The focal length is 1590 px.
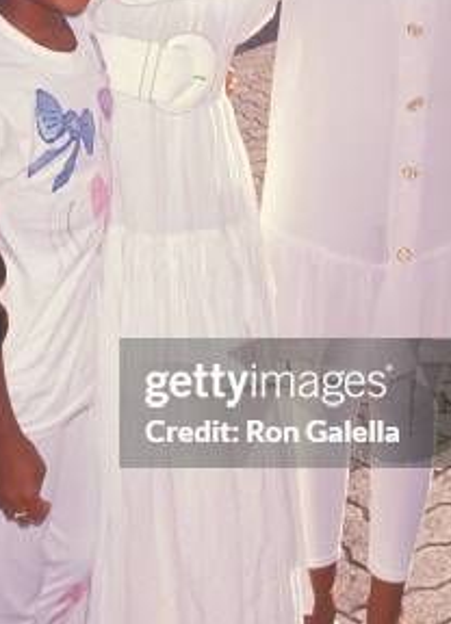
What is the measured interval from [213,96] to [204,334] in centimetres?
48

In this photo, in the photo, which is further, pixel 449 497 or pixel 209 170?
pixel 449 497

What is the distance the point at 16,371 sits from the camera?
2.89m

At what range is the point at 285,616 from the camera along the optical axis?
11.1 ft

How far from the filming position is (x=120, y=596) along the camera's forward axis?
10.7 ft

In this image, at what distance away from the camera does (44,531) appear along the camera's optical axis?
120 inches

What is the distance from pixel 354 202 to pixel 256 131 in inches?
167

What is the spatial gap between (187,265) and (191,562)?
1.96 ft

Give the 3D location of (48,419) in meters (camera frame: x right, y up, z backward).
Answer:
(-0.33, -0.20, -2.96)

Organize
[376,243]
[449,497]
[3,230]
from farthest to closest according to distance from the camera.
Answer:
1. [449,497]
2. [376,243]
3. [3,230]

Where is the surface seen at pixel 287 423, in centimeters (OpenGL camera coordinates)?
(13, -23, -341)

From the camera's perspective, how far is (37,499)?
288 cm

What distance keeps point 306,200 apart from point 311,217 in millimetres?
38

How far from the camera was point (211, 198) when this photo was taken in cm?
313

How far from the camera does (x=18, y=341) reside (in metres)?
2.89

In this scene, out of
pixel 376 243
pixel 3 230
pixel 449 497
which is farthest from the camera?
pixel 449 497

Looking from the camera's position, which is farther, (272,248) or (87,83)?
(272,248)

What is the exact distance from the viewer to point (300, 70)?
131 inches

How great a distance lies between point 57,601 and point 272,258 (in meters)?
0.86

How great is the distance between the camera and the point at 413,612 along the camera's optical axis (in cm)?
397

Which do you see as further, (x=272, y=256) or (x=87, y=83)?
(x=272, y=256)

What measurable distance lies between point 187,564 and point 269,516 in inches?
7.9

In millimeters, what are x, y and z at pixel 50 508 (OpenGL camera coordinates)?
(-320, -358, -2950)
